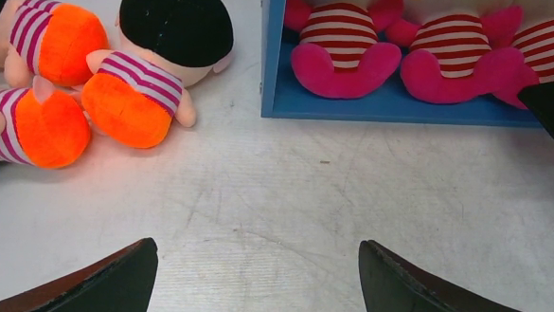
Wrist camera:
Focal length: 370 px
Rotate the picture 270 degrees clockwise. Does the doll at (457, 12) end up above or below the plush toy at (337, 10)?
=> above
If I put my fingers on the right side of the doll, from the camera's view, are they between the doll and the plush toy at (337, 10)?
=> no
